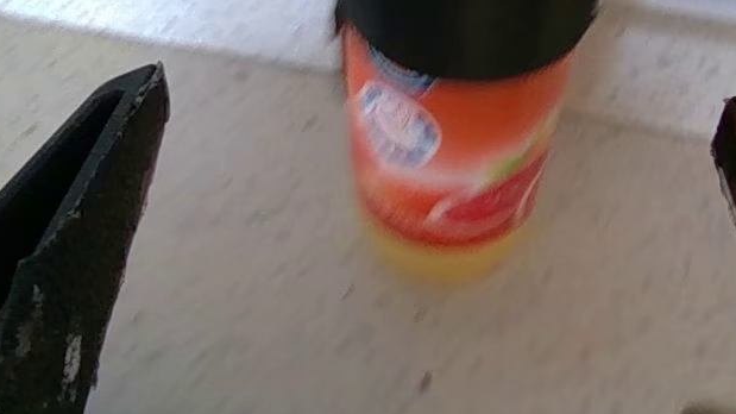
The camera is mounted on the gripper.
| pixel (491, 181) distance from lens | 186 mm |
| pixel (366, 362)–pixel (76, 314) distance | 130 mm |
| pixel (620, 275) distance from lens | 225 mm |
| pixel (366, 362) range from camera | 215 mm |
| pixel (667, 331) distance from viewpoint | 217 mm |
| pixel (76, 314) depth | 94 mm |
